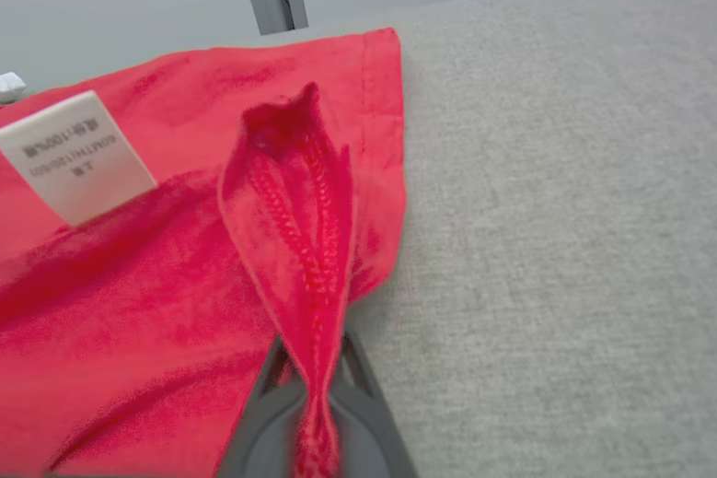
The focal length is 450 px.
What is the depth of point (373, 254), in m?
0.132
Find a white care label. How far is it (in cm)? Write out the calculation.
Pixel: (68, 150)
Opposite edges: (33, 187), (119, 128)
Size in the image = sqrt((119 - 33)^2 + (187 - 128)^2) = 104 px
True size: about 3.3 cm
Distance = focal length * true size / size in the image = 450 * 3.3 / 104 = 14.3 cm
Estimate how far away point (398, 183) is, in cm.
15.5
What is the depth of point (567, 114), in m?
0.171
